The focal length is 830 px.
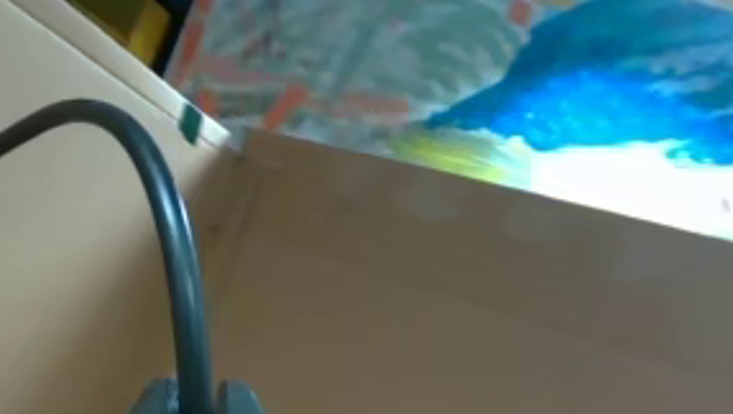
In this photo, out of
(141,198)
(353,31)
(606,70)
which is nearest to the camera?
(141,198)

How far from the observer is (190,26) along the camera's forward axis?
3450 mm

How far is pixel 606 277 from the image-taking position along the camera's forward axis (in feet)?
3.148

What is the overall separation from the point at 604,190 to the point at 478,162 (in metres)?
0.394

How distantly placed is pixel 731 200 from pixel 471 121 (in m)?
0.791

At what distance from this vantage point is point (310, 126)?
313.4 cm

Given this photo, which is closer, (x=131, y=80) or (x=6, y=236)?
(x=6, y=236)

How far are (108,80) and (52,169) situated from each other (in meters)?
0.118

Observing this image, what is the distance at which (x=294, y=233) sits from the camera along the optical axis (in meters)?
1.075

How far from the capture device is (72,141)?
0.827 m

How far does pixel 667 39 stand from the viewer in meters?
2.706

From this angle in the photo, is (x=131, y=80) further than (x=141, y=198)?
No

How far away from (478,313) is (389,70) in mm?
2150

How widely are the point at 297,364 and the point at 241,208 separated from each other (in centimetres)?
21.9

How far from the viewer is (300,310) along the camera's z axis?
3.439 feet

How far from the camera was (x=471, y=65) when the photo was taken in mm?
2936

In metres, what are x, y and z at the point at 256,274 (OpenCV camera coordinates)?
(-0.144, 0.087, 1.076)

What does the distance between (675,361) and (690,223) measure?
69.04 inches

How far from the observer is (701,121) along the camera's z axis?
262.2 centimetres

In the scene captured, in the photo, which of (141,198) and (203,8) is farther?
(203,8)

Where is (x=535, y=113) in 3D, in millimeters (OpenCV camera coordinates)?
(529, -308, 2815)

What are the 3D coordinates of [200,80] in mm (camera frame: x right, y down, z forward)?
(-691, -524, 3368)

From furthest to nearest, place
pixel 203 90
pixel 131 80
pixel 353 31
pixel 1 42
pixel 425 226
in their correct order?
pixel 203 90, pixel 353 31, pixel 425 226, pixel 131 80, pixel 1 42
